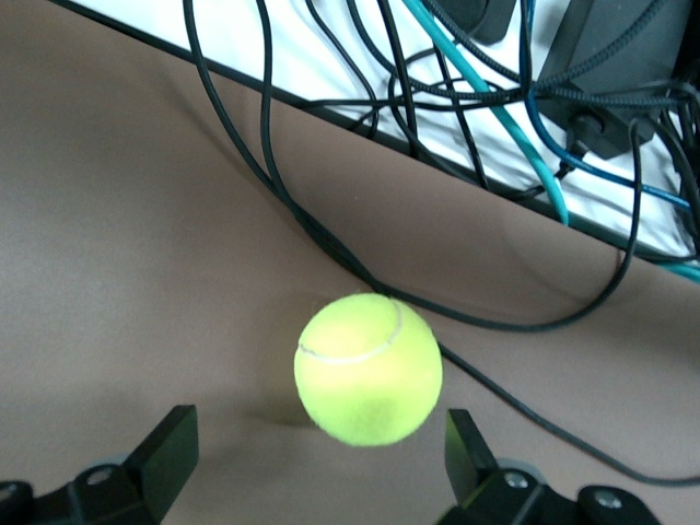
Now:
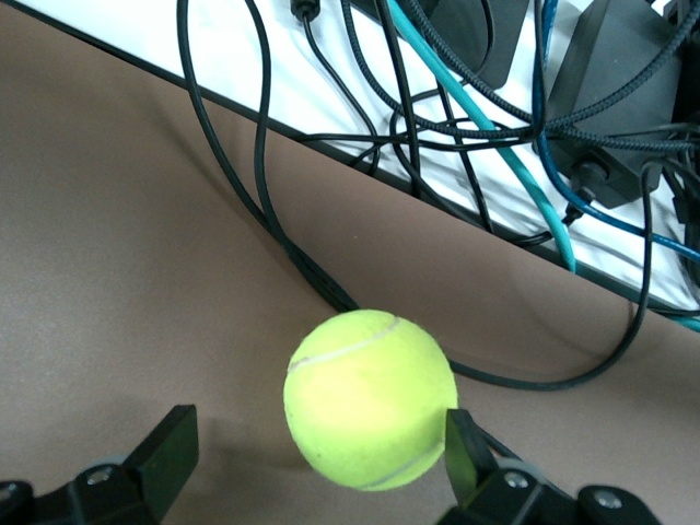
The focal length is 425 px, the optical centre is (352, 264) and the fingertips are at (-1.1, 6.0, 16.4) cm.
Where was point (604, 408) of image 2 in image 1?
[585, 347]
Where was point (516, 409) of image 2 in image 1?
[502, 348]
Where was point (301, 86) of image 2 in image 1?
[302, 53]
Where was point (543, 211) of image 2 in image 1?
[535, 167]
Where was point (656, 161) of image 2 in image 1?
[641, 118]
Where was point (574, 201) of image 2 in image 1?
[565, 157]
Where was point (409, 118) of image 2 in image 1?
[404, 82]
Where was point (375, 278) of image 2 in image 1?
[375, 234]
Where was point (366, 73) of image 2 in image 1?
[364, 37]
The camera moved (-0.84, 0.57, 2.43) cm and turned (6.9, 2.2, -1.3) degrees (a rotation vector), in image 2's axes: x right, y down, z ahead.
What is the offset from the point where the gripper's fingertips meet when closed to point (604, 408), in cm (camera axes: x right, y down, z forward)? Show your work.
In image 1: (585, 347)
Lens distortion: small
Corrected for the turn = (585, 347) rotated by (-6.9, -2.2, 1.3) degrees = (569, 405)
Parallax in x = 569 − 604 = -35 px
Pixels from centre = 569 − 352 = 217 px
Depth = (focal length × move right − pixels from centre × move ahead) / parallax = (425 × (-0.84) − 217 × 2.43) / (-35) = (-357 − 527.31) / (-35) = -884.31 / (-35) = 25.3 cm
Right of the camera ≈ 15.2 cm
Down from the camera ≈ 8.7 cm
From the fingertips = (right, down, depth) − fingertips = (15.2, 8.7, 25.3) − (-1.1, 6.0, 16.4) = (16.3, 2.7, 8.9) cm
If I closed now, would that point be between the fingertips? no
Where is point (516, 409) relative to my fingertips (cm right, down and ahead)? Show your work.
In image 1: (502, 348)
Lens distortion: small
Corrected for the turn = (502, 348) rotated by (-6.9, -2.2, 1.3) degrees = (486, 405)
Parallax in x = 486 − 516 = -30 px
Pixels from centre = 486 − 352 = 134 px
Depth = (focal length × move right − pixels from centre × move ahead) / parallax = (425 × (-0.84) − 134 × 2.43) / (-30) = (-357 − 325.62) / (-30) = -682.62 / (-30) = 22.8 cm
Right of the camera ≈ 8.9 cm
Down from the camera ≈ 7.9 cm
From the fingertips = (right, down, depth) − fingertips = (8.9, 7.9, 22.8) − (-1.1, 6.0, 16.4) = (10.0, 1.9, 6.4) cm
If I closed now, would that point be between the fingertips? no
